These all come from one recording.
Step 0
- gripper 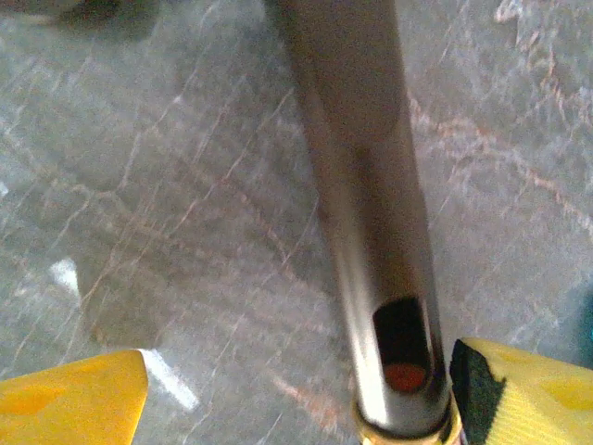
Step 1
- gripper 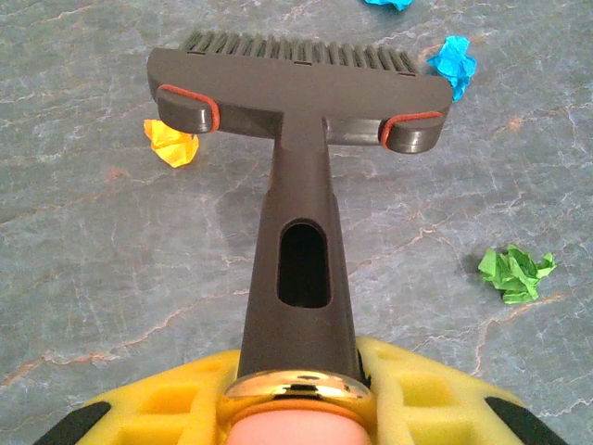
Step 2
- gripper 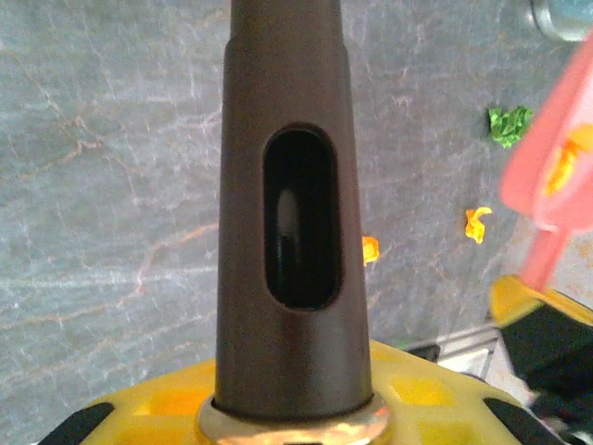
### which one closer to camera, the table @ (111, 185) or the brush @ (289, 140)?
brush

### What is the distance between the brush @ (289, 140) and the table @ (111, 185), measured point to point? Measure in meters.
0.243

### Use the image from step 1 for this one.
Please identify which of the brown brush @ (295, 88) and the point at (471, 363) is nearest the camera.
brown brush @ (295, 88)

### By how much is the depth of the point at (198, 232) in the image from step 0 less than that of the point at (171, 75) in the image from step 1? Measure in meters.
0.061

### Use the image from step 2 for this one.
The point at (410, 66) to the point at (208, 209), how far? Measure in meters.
0.264

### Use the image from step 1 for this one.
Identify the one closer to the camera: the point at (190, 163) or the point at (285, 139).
point at (285, 139)

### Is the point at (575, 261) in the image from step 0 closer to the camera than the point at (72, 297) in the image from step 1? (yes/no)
Yes.

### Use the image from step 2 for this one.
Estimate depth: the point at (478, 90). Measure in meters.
0.464

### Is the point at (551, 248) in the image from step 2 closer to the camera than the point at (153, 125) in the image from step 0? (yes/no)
No.

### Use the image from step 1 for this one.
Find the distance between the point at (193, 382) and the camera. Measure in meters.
0.071

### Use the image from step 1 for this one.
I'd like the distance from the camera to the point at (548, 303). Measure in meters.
0.316

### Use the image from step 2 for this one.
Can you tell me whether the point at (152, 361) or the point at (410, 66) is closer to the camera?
point at (152, 361)

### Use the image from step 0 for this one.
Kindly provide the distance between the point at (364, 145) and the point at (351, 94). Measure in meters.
0.009

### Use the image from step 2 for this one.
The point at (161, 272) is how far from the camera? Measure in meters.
0.305

